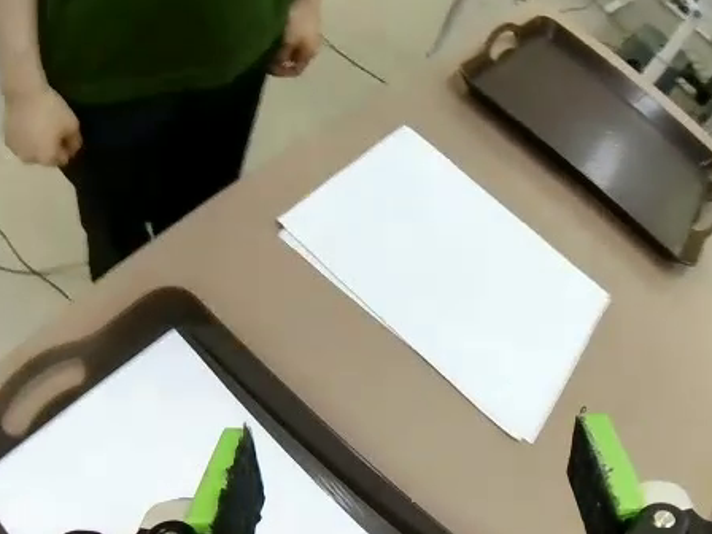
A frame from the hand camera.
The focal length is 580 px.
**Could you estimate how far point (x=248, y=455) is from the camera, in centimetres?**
About 14 cm.

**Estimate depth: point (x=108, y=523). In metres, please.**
About 0.36 m.

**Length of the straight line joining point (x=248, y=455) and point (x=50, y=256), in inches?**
About 58 in.

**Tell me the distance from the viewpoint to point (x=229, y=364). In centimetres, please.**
About 44 cm.

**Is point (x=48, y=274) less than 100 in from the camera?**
Yes.

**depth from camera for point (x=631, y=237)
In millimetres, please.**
About 657 mm.

